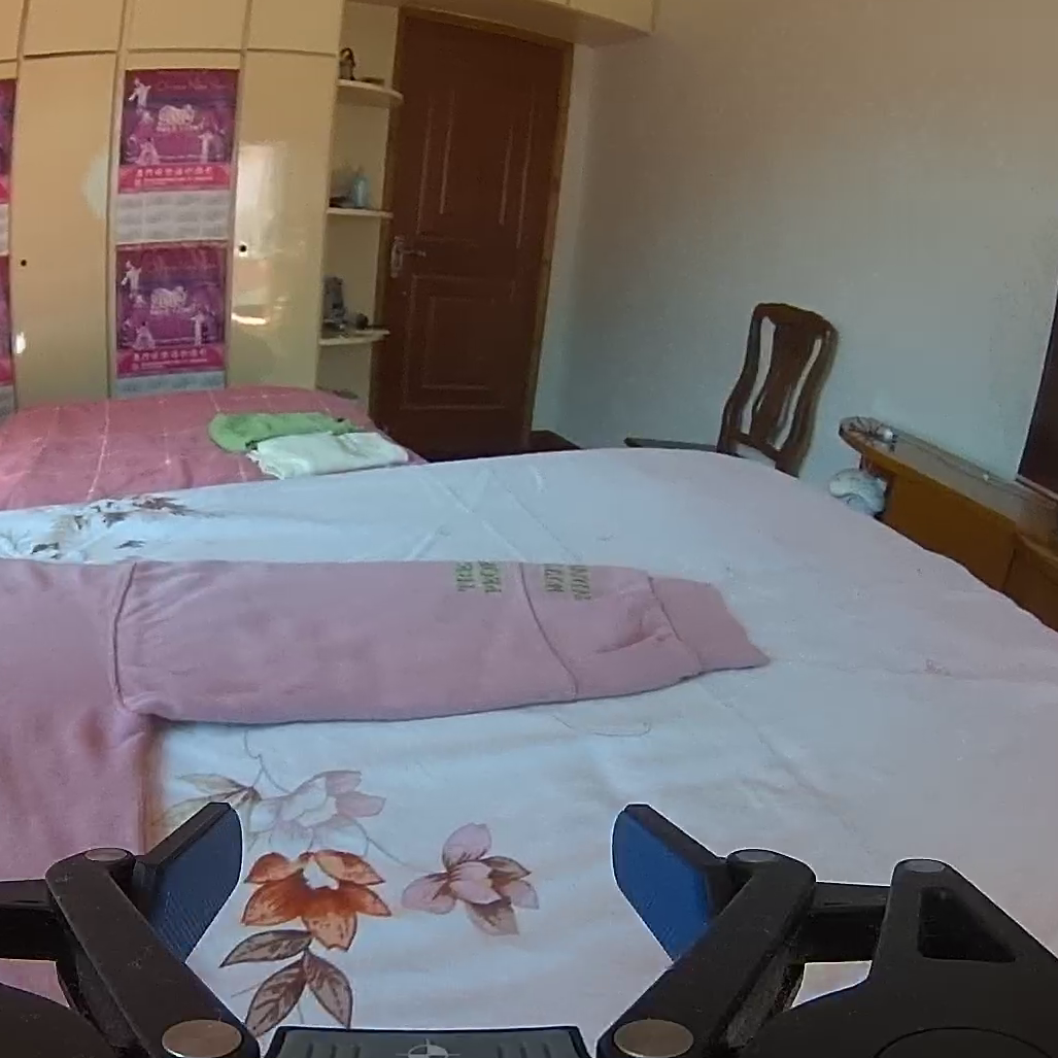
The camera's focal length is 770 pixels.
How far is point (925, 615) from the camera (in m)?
0.472
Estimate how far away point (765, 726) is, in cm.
35.5
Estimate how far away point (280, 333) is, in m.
2.445
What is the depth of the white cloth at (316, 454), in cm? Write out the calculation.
Physical span ≈ 28.9 cm
Endpoints: (252, 460), (401, 447)
Span in pixels = √((401 − 252)² + (460 − 447)²) = 150 px
Distance from the camera = focal length × physical span ÷ span in pixels = 770 × 28.9 ÷ 150 = 148.4 cm
